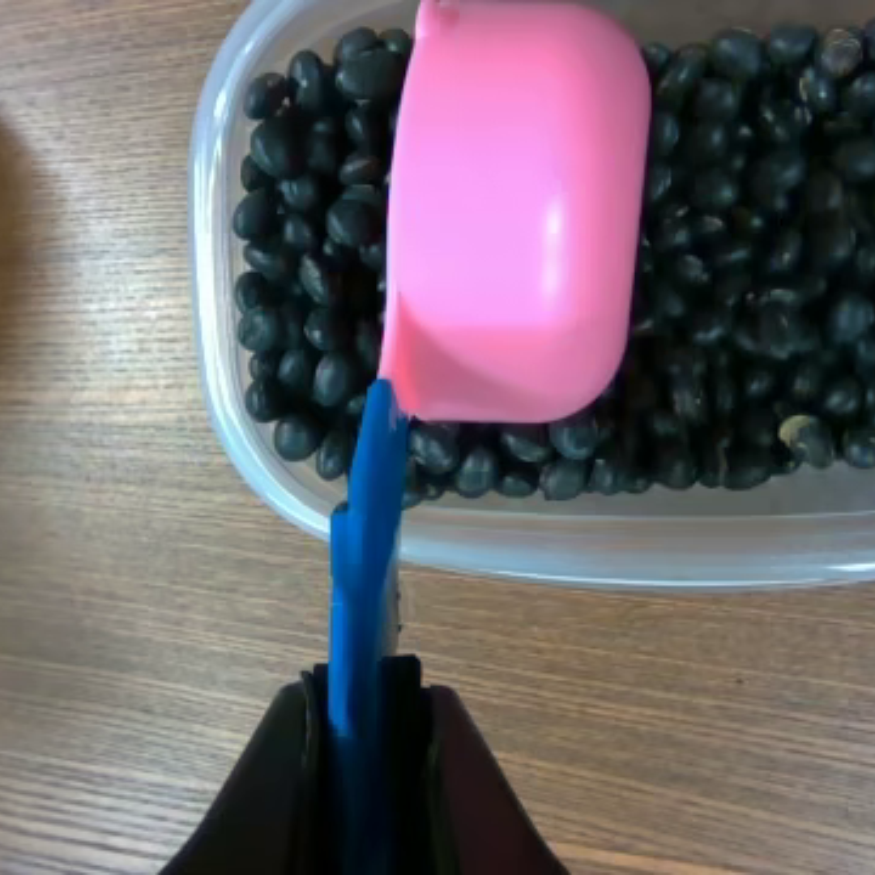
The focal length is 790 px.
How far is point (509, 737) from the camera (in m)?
0.224
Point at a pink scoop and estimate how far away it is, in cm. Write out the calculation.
Position in the image: (523, 113)
Edge pixels: (389, 202), (638, 224)
Size in pixels = √((638 − 389)² + (224 − 202)²) = 250 px
True size ≈ 3.9 cm
Depth = focal length × true size ÷ size in pixels = 790 × 3.9 ÷ 250 = 12.3 cm
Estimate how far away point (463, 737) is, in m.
0.077
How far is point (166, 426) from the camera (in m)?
0.246
